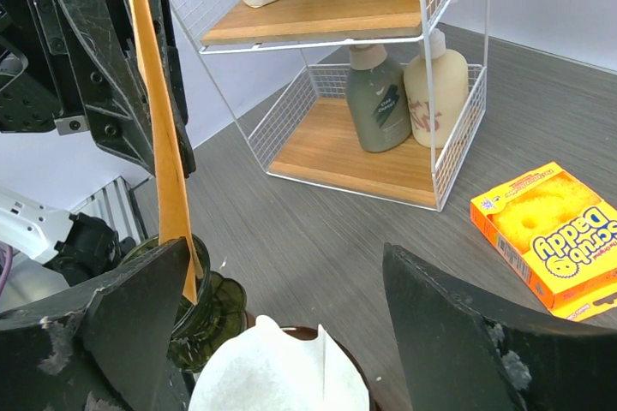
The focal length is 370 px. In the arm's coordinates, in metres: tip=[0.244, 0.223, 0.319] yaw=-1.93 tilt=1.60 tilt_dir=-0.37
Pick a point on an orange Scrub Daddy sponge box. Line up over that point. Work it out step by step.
Orange Scrub Daddy sponge box: at (565, 231)
Going straight down, the gripper lands: below the image
Error right in the image ≈ 0.202 m
Error up in the image ≈ 0.141 m
Image right, in the arm's axes = (cos(yaw), sin(yaw)) = (cos(-1.93), sin(-1.93)) = (-0.352, -0.936)
Image up, in the arm's axes = (-sin(yaw), cos(yaw)) = (0.936, -0.352)
Move = error right · image right + error up · image up = 0.202 · (-0.352, -0.936) + 0.141 · (0.936, -0.352) = (0.061, -0.239) m
Goal = tip + move = (0.244, 0.223) + (0.061, -0.239) = (0.305, -0.016) m
Length of the move = √(0.061² + (-0.239)²) = 0.247 m
Lined up to begin with (within 0.02 m)? 0.247 ≥ 0.02, so no
